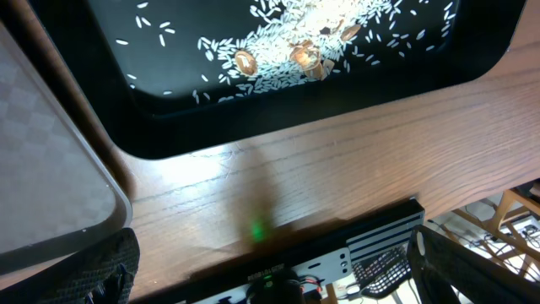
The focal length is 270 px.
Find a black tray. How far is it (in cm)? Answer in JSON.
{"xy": [169, 127], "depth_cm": 19.8}
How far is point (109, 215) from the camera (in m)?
0.241
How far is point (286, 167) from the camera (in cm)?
26.3
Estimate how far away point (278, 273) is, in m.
0.311
